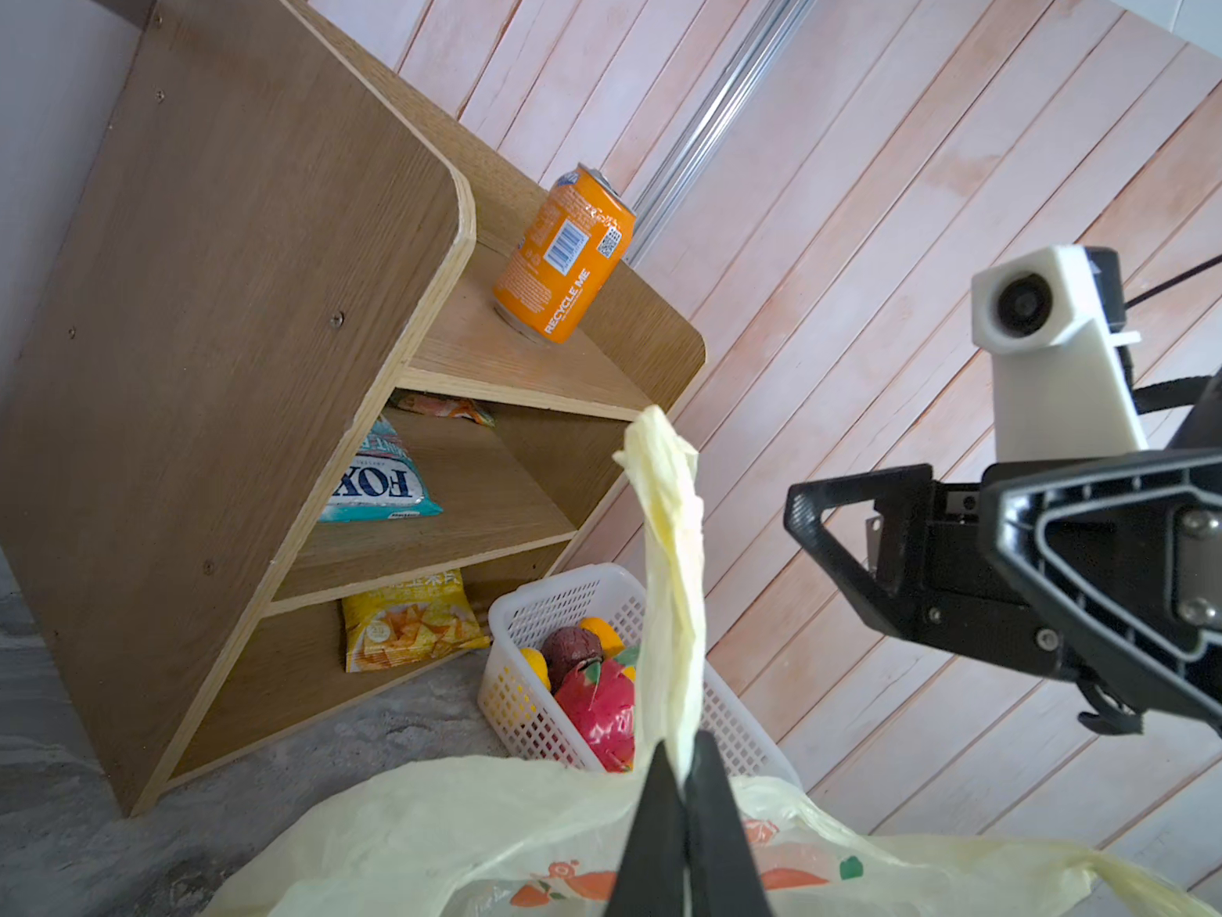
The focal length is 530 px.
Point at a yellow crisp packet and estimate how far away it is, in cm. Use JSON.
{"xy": [409, 621], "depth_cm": 49.8}
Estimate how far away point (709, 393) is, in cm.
74.2
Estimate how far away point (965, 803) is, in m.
0.617
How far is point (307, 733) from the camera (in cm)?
41.2
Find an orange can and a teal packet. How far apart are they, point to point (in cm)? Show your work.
Orange can: at (576, 240), depth ≈ 36.9 cm
Teal packet: at (378, 491), depth ≈ 36.2 cm
Gap across the image ≈ 21.2 cm
Depth gap = 36.9 − 36.2 = 0.7 cm
Distance = √(gap across the image² + depth gap²) = √(21.2² + 0.7²) = 21.2 cm
